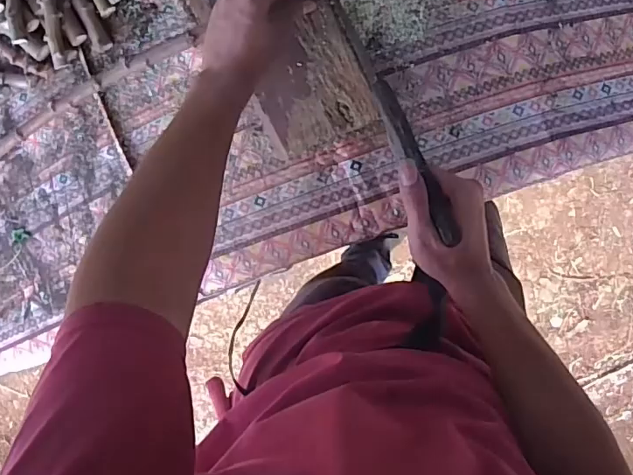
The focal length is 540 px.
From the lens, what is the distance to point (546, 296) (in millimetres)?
1356

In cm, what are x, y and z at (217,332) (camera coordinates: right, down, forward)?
(-26.4, 25.2, 141.2)

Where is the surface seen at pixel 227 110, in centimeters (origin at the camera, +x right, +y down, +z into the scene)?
(-7.6, -11.0, 45.2)

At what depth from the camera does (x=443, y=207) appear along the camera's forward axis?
449mm

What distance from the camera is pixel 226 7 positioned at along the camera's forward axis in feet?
1.540

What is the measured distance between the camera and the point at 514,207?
1308 millimetres

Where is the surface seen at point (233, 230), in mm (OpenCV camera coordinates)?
(-97, -9, 622)

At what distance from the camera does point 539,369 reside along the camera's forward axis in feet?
1.414

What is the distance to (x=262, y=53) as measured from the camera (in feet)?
1.581

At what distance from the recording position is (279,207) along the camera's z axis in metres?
0.613

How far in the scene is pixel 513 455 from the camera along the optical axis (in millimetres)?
328

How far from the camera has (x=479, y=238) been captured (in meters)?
0.458
